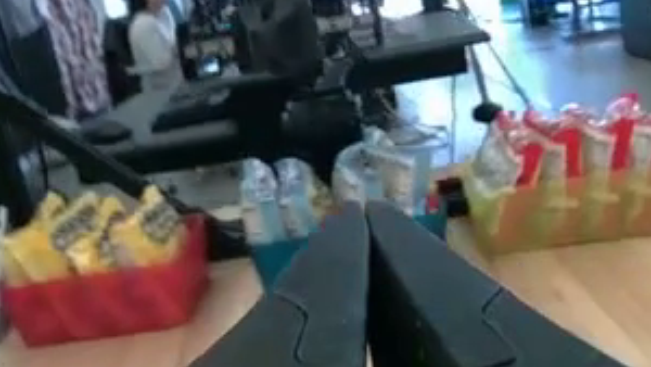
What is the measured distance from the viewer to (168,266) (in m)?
0.65

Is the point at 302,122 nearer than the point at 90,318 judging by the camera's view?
No

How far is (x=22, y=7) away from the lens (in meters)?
5.31

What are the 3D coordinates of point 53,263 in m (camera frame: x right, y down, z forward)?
(-0.251, 0.073, 0.650)

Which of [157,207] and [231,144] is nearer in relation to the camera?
[157,207]

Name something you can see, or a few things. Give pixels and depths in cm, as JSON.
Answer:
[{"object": "red bin", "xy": [103, 298], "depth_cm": 65.2}]

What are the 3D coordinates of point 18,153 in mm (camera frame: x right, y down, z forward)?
(-338, -33, 762)

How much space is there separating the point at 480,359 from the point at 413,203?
572mm

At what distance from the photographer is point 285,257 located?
63.9 centimetres

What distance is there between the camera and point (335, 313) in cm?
7.1

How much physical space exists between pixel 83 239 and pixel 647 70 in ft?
15.38

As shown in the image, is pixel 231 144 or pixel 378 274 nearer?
pixel 378 274

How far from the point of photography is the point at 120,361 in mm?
621

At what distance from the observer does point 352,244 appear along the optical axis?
0.295 ft

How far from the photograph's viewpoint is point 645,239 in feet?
2.17

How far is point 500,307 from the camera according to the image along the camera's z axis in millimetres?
73

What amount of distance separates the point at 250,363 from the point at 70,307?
0.65 meters

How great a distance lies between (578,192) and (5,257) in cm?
52.6
